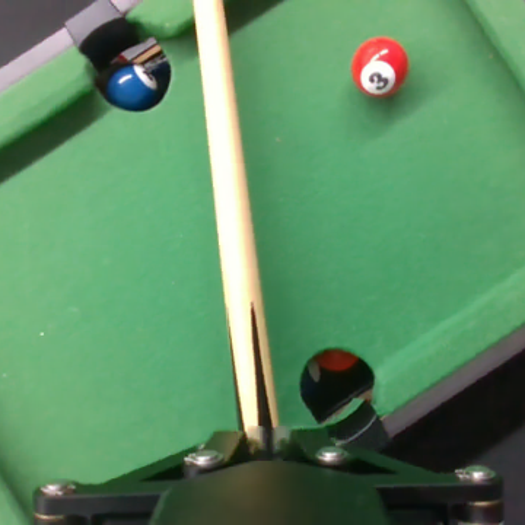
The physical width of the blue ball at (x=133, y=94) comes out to 2 cm.
